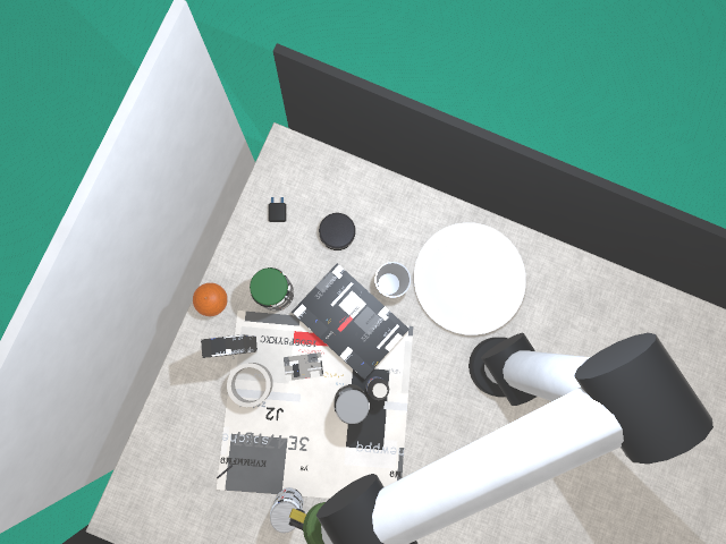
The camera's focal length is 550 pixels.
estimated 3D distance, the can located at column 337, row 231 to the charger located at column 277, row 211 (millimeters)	151
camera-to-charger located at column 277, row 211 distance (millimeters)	1287
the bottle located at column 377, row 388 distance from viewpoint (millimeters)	1151
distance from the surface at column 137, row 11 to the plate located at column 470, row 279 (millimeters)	1948
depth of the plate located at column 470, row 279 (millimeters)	1303
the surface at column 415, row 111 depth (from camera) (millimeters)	1148
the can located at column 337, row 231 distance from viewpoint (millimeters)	1270
